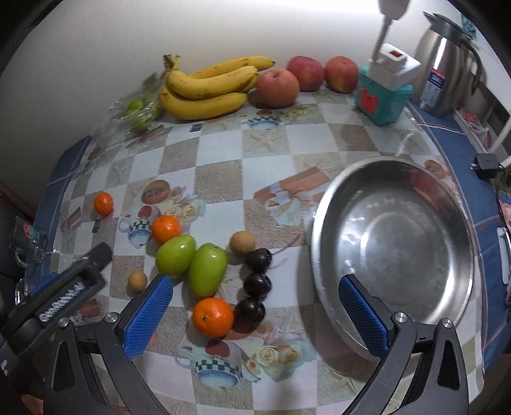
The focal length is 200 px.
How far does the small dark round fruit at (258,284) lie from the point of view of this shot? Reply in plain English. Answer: 17.1 centimetres or so.
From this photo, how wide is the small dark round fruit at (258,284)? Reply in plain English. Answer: About 2.5 centimetres.
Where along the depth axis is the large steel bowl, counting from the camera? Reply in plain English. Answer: Looks like 19.3 centimetres.
